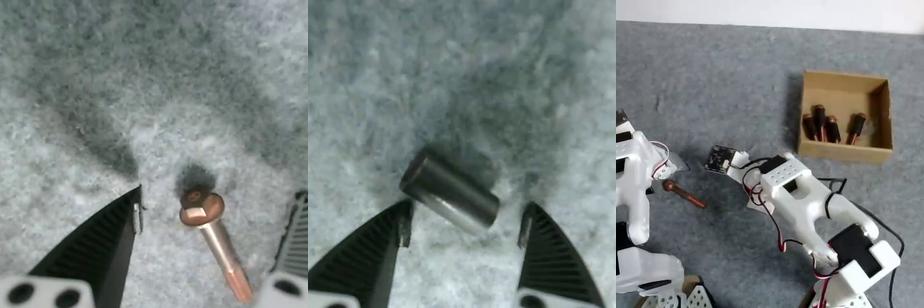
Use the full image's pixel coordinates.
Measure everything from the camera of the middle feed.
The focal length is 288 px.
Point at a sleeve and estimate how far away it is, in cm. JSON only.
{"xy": [451, 190], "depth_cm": 10.2}
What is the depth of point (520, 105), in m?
0.102
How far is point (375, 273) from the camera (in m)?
0.085
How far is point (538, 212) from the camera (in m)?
0.113
